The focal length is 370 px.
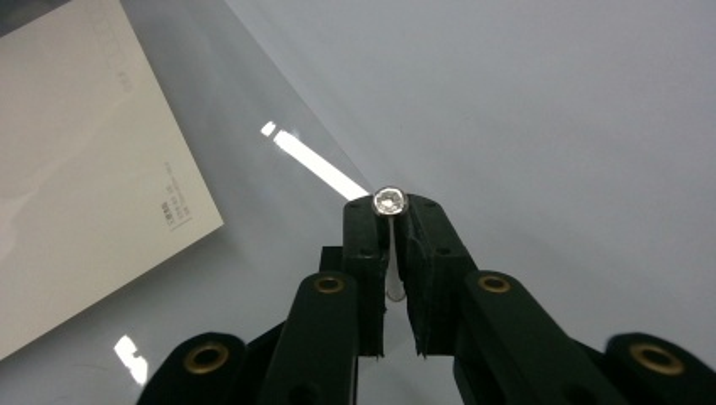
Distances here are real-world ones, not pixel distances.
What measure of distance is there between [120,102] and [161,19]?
3.30 inches

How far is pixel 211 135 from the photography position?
0.19m

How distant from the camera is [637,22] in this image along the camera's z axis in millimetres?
209

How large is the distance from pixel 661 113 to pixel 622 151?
3.3 cm

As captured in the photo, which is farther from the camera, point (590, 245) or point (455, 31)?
point (455, 31)

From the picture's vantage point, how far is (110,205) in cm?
16.4

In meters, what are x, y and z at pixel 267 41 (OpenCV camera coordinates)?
(-0.055, -0.098, 0.222)

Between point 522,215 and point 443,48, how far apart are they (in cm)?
11.0

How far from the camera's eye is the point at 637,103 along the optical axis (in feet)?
0.59

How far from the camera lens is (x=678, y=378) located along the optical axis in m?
0.05

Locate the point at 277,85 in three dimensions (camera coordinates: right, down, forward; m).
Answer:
(-0.044, -0.065, 0.204)

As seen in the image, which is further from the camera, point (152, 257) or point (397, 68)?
point (397, 68)

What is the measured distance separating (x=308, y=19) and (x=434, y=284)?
208 mm

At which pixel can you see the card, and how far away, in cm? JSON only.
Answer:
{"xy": [83, 194], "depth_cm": 16.7}

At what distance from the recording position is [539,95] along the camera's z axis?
0.617ft

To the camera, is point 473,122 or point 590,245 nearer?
point 590,245

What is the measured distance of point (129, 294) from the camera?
0.15 metres

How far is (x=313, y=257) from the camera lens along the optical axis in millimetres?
154
